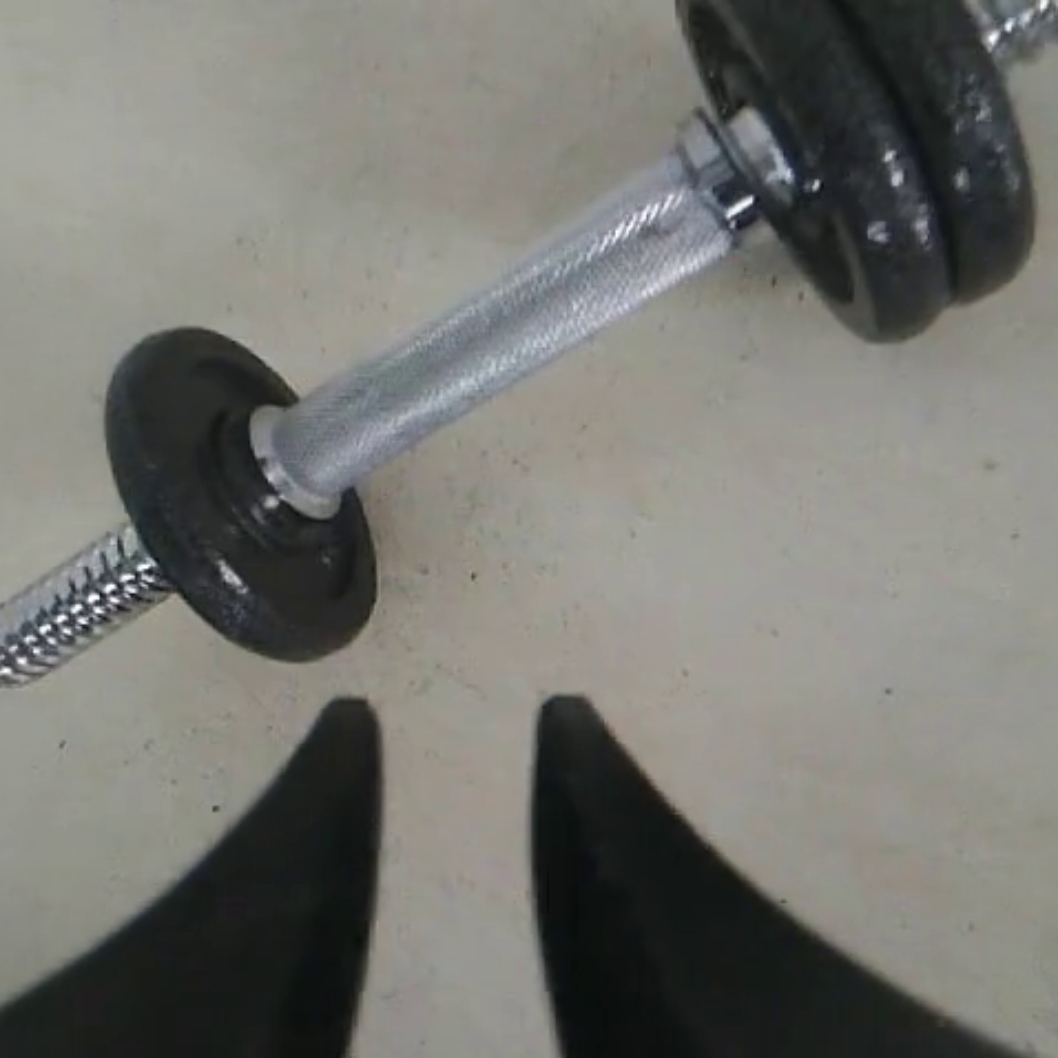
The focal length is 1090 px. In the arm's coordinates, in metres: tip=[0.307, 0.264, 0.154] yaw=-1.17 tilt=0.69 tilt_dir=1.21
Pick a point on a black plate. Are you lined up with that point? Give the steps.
Black plate: at (242, 496)
Going straight down, the gripper lands at: (790, 687)
Gap right in the image ≈ -0.104 m
Gap up in the image ≈ 0.041 m
Image right, in the arm's axes = (cos(yaw), sin(yaw)) = (cos(-1.17), sin(-1.17)) = (0.390, -0.921)
Image up, in the arm's axes = (-sin(yaw), cos(yaw)) = (0.921, 0.390)
Move = gap right × image right + gap up × image up = -0.104 × (0.390, -0.921) + 0.041 × (0.921, 0.390) = (-0.003, 0.112) m
Goal = tip + move = (0.307, 0.264) + (-0.003, 0.112) = (0.304, 0.376) m
Length of the move = √((-0.003)² + 0.112²) = 0.112 m
Lined up (within 0.02 m)? 0.112 ≥ 0.02, so no
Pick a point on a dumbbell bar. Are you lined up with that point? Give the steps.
Dumbbell bar: at (505, 333)
Going straight down, the gripper lands at: (790, 687)
Gap right in the image ≈ -0.040 m
Gap up in the image ≈ 0.073 m
Image right, in the arm's axes = (cos(yaw), sin(yaw)) = (cos(-1.17), sin(-1.17)) = (0.390, -0.921)
Image up, in the arm's axes = (-sin(yaw), cos(yaw)) = (0.921, 0.390)
Move = gap right × image right + gap up × image up = -0.040 × (0.390, -0.921) + 0.073 × (0.921, 0.390) = (0.052, 0.065) m
Goal = tip + move = (0.307, 0.264) + (0.052, 0.065) = (0.359, 0.329) m
Length of the move = √(0.052² + 0.065²) = 0.083 m
Lined up (within 0.02 m)? 0.083 ≥ 0.02, so no
